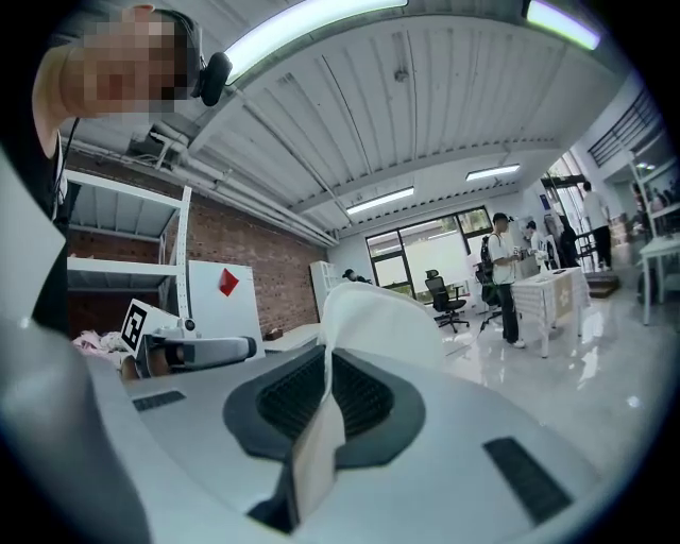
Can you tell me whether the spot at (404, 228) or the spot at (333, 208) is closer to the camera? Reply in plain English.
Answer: I'd say the spot at (333, 208).
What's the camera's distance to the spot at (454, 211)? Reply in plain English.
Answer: 3.21 m from the camera.
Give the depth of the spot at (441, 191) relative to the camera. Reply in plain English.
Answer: I'd estimate 2.82 m.
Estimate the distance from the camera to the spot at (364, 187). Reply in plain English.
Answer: I'd say 2.18 m.
